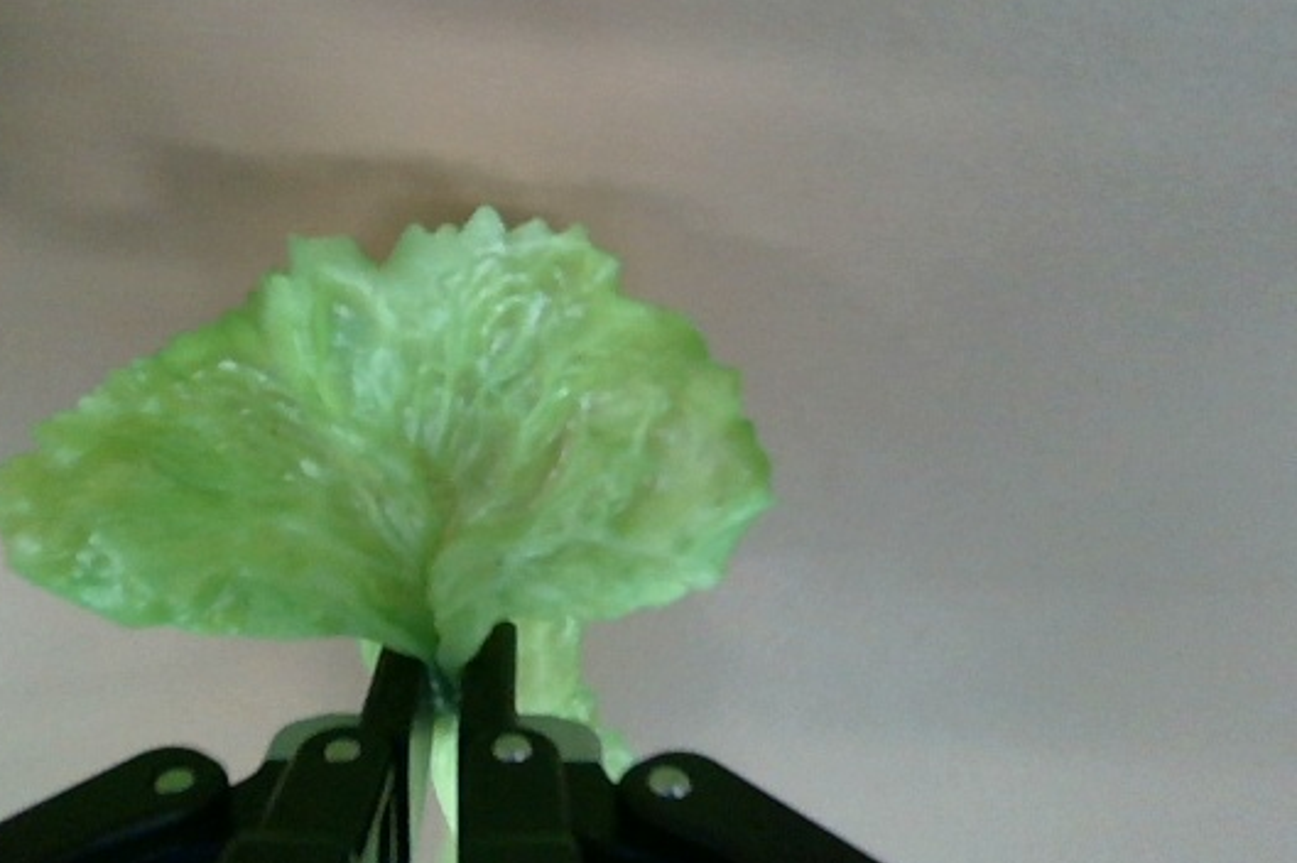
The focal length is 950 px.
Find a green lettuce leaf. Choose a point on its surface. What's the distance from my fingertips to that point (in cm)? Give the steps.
Where the fingertips would meet: pixel (456, 680), depth ≈ 16.4 cm
Green lettuce leaf: pixel (391, 467), depth ≈ 13.0 cm
Forward = object depth - fingertip depth = 13.0 - 16.4 = -3.4 cm
Right of the fingertips ≈ -0.7 cm
Down from the fingertips ≈ -4.2 cm
Straight-line distance = sqrt(forward^2 + right^2 + down^2) = sqrt((-3.4)^2 + (-0.7)^2 + (-4.2)^2) = 5.4 cm
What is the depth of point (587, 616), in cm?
13.7
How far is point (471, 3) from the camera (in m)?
0.128
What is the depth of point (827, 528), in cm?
18.7
